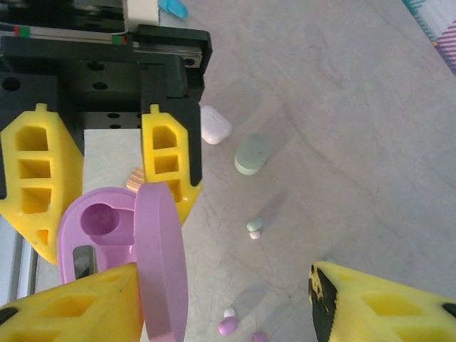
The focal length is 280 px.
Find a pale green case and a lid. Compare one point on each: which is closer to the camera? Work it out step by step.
Pale green case: pixel (251, 153), depth ~ 37.5 cm
Lid: pixel (160, 263), depth ~ 8.3 cm
Comparison: 8.3 < 37.5
Closer to the camera: lid
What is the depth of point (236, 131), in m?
0.420
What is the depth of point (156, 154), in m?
0.119
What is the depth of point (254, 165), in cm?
36.9
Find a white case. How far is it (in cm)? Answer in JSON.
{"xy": [214, 125], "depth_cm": 39.6}
